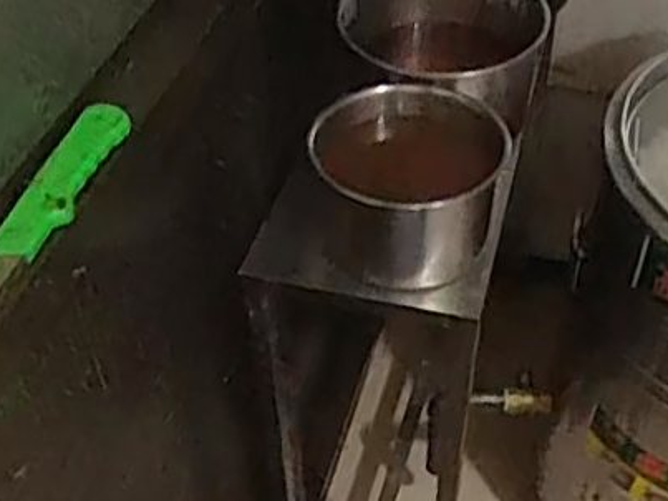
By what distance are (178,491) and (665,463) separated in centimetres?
74.5

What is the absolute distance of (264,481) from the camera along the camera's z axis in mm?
1524

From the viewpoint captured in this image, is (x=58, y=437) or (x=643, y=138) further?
(x=58, y=437)

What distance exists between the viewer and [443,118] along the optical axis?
1003 mm

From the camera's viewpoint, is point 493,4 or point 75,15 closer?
point 75,15

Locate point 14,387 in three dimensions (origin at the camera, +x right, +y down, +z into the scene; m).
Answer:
(-0.462, 0.197, 1.363)

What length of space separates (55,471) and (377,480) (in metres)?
0.576

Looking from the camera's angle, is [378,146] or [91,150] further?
[378,146]

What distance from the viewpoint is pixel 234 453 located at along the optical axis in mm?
1492

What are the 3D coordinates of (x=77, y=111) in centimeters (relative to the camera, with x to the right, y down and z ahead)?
(-19.4, -10.5, 71.3)

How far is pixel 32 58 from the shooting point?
2.267 feet

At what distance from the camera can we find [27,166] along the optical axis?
0.688m

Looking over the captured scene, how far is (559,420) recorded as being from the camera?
1450 mm

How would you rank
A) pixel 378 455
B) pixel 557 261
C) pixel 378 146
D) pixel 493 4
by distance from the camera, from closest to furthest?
pixel 378 146 < pixel 493 4 < pixel 378 455 < pixel 557 261

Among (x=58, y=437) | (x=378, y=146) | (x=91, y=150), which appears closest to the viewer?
(x=91, y=150)

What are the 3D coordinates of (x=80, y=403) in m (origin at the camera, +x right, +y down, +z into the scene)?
(-0.376, 0.227, 1.399)

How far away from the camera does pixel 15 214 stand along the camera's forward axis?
24.78 inches

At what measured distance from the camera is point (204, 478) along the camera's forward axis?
1505 millimetres

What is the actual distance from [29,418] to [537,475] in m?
0.806

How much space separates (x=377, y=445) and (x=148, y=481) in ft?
1.446

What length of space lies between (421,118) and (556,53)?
23.76 inches

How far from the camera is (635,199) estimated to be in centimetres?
103.2

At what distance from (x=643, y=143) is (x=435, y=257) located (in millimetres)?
472
